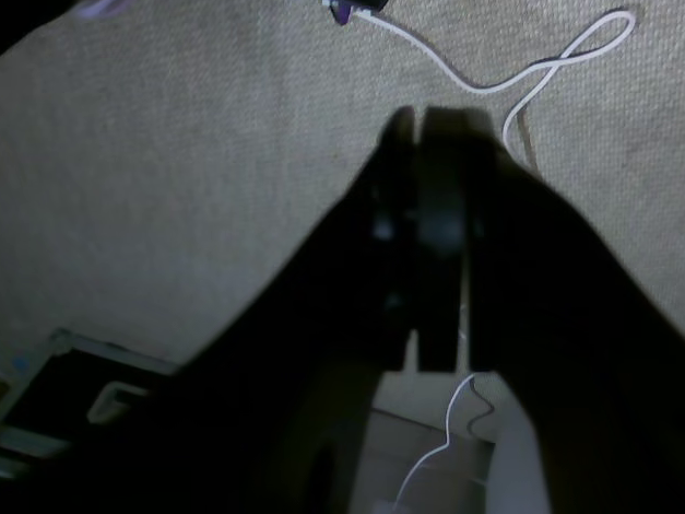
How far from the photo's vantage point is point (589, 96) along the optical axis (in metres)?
0.408

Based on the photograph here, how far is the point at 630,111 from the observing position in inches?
15.97

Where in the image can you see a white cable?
[539, 67]

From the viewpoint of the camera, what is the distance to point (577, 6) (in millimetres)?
365

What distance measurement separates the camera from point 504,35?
398mm

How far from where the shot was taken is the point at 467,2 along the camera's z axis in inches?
15.34

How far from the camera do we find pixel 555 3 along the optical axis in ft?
1.213
